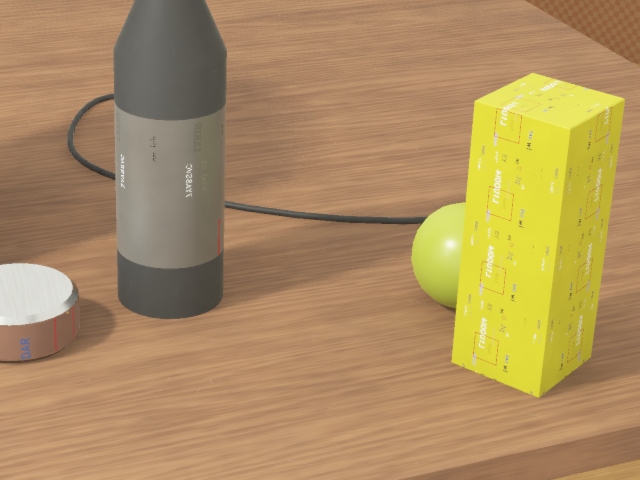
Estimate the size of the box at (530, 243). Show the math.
Physical span ≈ 20.3 cm
Edges: (512, 386), (552, 79)
Span in pixels = √((552 − 512)² + (386 − 79)²) = 310 px
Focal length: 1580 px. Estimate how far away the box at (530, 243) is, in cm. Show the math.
Distance = focal length × physical span ÷ span in pixels = 1580 × 20.3 ÷ 310 = 103.5 cm
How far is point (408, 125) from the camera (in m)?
1.458
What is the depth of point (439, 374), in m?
1.058
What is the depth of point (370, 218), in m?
1.262
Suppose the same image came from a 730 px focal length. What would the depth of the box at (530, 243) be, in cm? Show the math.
Distance = focal length × physical span ÷ span in pixels = 730 × 20.3 ÷ 310 = 47.8 cm
